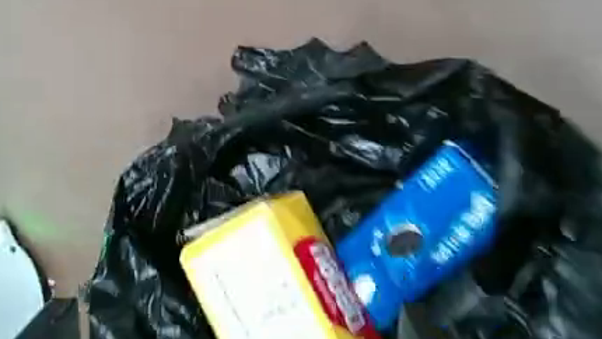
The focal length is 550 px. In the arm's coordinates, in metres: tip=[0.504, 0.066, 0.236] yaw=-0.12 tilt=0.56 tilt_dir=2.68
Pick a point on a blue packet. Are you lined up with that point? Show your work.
Blue packet: at (423, 229)
Going straight down, the gripper lands at: (421, 233)
Error right in the image ≈ 0.002 m
Error up in the image ≈ 0.002 m
Image right, in the arm's axes = (cos(yaw), sin(yaw)) = (cos(-0.12), sin(-0.12)) = (0.993, -0.120)
Image up, in the arm's axes = (-sin(yaw), cos(yaw)) = (0.120, 0.993)
Move = error right × image right + error up × image up = 0.002 × (0.993, -0.120) + 0.002 × (0.120, 0.993) = (0.002, 0.002) m
Goal = tip + move = (0.504, 0.066) + (0.002, 0.002) = (0.506, 0.068) m
Length of the move = √(0.002² + 0.002²) = 0.003 m
Lined up (within 0.02 m)? 0.003 < 0.02, so yes
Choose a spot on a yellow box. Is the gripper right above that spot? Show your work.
Yellow box: at (289, 332)
Going straight down, the gripper lands at: (421, 233)
Error right in the image ≈ -0.072 m
Error up in the image ≈ -0.060 m
Image right, in the arm's axes = (cos(yaw), sin(yaw)) = (cos(-0.12), sin(-0.12)) = (0.993, -0.120)
Image up, in the arm's axes = (-sin(yaw), cos(yaw)) = (0.120, 0.993)
Move = error right × image right + error up × image up = -0.072 × (0.993, -0.120) + (-0.060) × (0.120, 0.993) = (-0.079, -0.051) m
Goal = tip + move = (0.504, 0.066) + (-0.079, -0.051) = (0.425, 0.015) m
Length of the move = √((-0.079)² + (-0.051)²) = 0.094 m
Lined up (within 0.02 m)? 0.094 ≥ 0.02, so no
